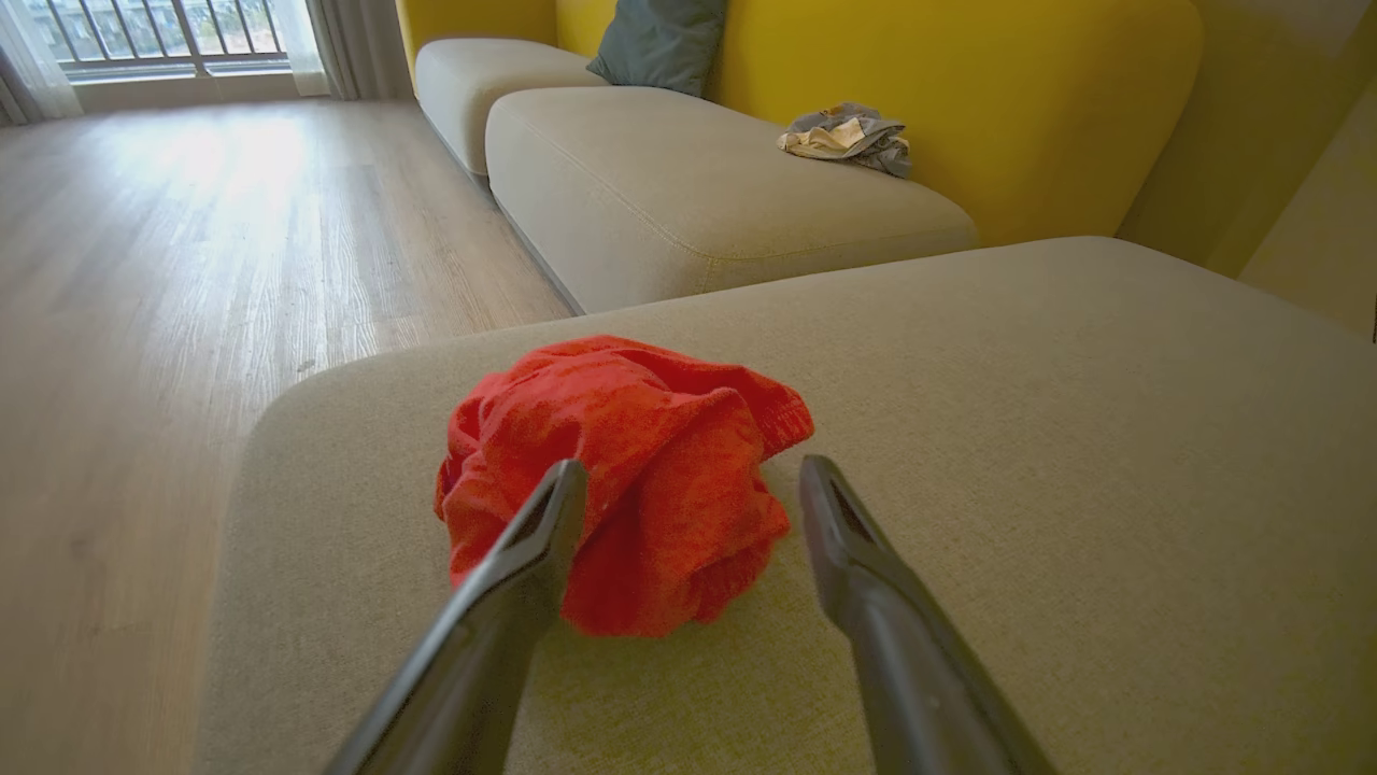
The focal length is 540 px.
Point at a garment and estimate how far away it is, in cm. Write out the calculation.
Position in the image: (843, 132)
Edges: (793, 122), (908, 146)
Size in the image = sqrt((908 - 793)^2 + (146 - 122)^2) = 117 px
Real size: about 18.3 cm
Distance = focal length * real size / size in the image = 540 * 18.3 / 117 = 84.5 cm
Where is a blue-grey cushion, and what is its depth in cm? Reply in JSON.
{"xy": [662, 36], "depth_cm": 127.8}
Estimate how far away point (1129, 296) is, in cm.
53.5
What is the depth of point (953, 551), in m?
0.26
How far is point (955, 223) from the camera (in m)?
0.75
